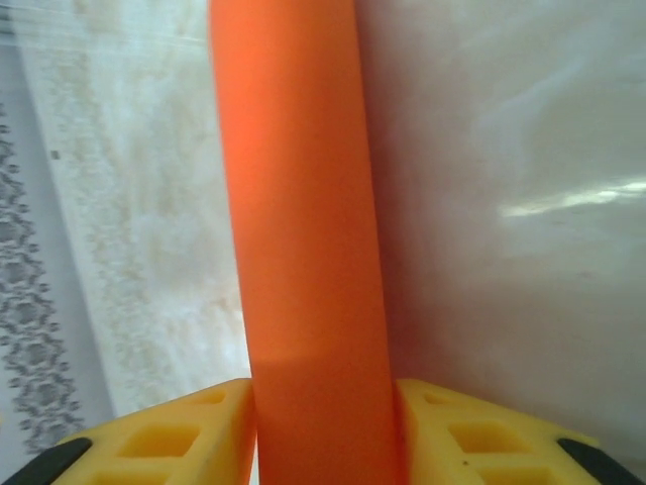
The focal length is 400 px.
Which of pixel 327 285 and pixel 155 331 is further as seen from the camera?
pixel 155 331

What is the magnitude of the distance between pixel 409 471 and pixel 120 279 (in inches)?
13.06

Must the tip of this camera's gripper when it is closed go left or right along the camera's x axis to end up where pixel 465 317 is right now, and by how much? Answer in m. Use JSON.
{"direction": "right", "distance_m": 0.031}

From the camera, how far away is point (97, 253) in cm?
40.3

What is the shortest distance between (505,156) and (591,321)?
0.111 feet

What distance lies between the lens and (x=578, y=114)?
65 millimetres

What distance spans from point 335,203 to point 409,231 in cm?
2.8

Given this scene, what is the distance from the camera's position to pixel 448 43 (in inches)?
3.13

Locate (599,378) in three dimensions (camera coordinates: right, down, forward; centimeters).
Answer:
(5.0, 2.4, 7.1)

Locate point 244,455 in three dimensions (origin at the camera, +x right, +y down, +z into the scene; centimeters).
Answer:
(-1.7, 4.4, 8.3)

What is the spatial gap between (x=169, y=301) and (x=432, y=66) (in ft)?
0.718

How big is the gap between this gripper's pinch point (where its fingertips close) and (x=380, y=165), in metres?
0.058

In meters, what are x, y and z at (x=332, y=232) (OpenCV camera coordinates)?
(0.002, -0.003, 0.075)

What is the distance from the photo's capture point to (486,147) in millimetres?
78

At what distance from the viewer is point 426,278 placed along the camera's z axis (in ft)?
0.313

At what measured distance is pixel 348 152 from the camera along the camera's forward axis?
7.7 cm

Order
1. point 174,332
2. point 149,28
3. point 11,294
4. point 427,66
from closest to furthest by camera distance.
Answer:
1. point 427,66
2. point 149,28
3. point 174,332
4. point 11,294

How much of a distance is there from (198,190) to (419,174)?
0.403 feet

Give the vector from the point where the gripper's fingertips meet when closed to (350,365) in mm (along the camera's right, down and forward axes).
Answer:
(5, -12, -17)

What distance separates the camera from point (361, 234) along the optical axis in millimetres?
78

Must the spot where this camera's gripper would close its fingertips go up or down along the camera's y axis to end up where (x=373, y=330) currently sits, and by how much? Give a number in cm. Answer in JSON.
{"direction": "up", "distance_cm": 1.9}

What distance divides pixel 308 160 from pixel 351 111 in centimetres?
1.4

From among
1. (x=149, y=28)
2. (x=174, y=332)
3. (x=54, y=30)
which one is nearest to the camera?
(x=149, y=28)

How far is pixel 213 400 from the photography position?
80 millimetres

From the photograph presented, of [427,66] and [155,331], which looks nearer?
[427,66]

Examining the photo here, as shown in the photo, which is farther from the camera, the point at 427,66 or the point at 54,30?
the point at 54,30

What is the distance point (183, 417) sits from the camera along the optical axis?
2.79 inches
